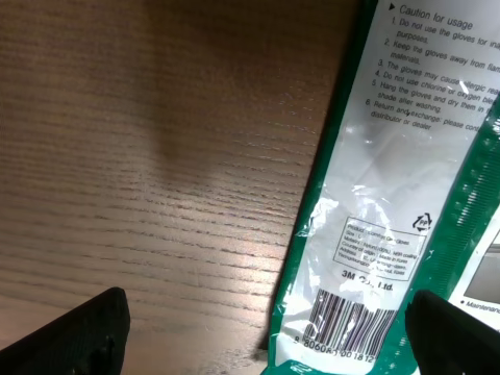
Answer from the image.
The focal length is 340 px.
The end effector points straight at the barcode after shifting 1 inch right and 2 inches down.
